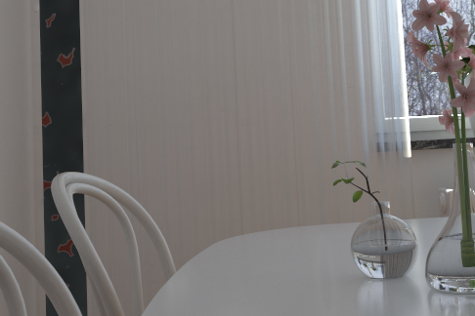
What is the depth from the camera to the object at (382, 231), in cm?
112.6
